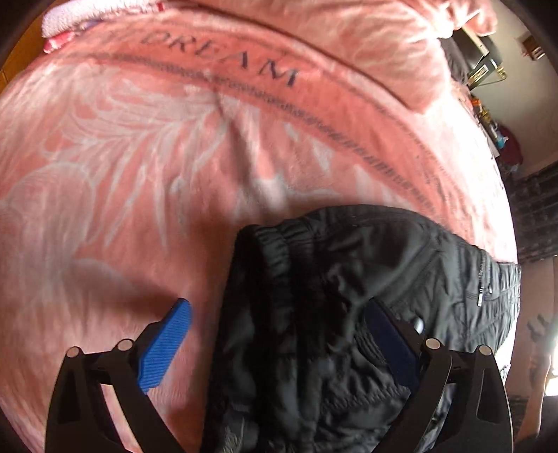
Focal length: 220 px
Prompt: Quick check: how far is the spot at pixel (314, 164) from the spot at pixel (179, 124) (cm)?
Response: 10.9 cm

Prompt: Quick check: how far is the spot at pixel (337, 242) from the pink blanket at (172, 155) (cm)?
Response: 12.3 cm

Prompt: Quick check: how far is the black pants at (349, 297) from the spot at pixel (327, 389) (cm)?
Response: 5.8 cm

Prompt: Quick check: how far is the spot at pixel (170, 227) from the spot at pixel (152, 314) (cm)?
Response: 5.3 cm

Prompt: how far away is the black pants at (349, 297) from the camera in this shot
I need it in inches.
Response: Maybe 4.5 in.

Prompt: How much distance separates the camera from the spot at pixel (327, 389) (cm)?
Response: It's about 9.7 cm away.

